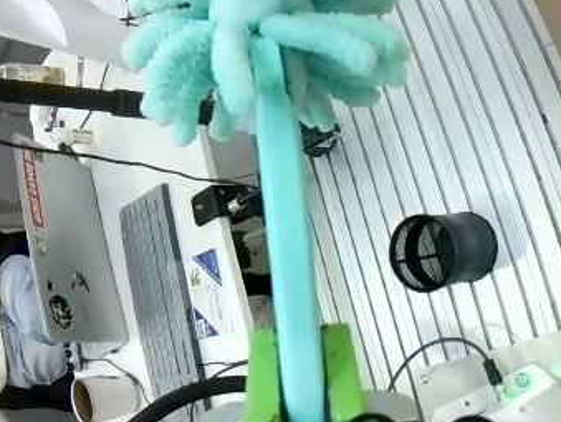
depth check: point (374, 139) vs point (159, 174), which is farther point (159, 174)
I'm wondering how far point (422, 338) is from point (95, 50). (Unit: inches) 23.6 inches
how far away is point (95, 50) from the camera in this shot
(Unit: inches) 32.6 inches
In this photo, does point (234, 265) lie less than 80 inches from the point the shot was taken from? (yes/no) yes
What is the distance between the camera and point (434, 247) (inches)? 25.7 inches
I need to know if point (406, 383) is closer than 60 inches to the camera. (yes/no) yes
